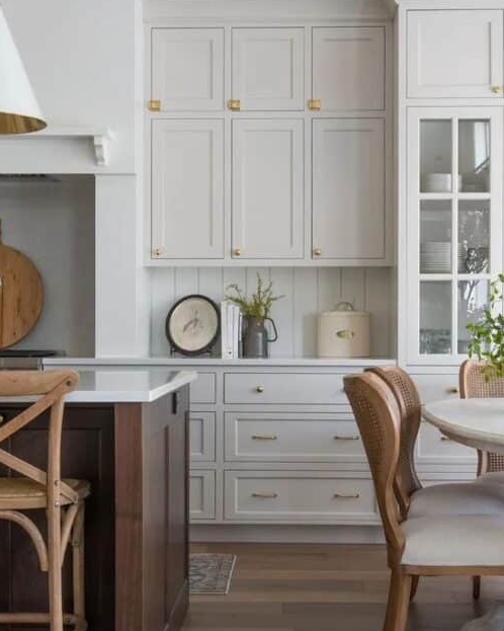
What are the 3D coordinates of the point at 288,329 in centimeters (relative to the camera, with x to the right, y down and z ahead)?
(19, 7, 508)

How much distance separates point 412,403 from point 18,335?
2374 mm

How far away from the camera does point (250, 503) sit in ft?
15.2

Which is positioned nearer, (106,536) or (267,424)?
(106,536)

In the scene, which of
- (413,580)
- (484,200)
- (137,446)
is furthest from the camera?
(484,200)

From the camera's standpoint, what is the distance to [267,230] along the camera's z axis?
4.86 m

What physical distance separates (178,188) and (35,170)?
2.28ft

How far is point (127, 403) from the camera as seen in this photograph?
250 centimetres

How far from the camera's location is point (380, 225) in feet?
15.9

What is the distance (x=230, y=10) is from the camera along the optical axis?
4849 millimetres

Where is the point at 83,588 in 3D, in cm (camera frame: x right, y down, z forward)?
(-45, 73, 266)

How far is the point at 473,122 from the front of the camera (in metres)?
4.53

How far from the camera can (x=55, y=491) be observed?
7.81 ft

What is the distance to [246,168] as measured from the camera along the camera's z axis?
191 inches

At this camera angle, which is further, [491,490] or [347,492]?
[347,492]

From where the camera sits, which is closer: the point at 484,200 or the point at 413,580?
the point at 413,580

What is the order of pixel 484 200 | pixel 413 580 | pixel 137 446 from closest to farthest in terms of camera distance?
pixel 137 446
pixel 413 580
pixel 484 200

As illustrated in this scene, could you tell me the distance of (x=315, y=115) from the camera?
485 cm

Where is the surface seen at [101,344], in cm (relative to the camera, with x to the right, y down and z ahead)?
(-71, 14, 469)

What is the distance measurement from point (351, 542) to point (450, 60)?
2269 mm

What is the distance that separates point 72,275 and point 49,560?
2802 millimetres

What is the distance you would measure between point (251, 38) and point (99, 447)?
2.81 m

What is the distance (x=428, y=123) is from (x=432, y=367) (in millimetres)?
1125
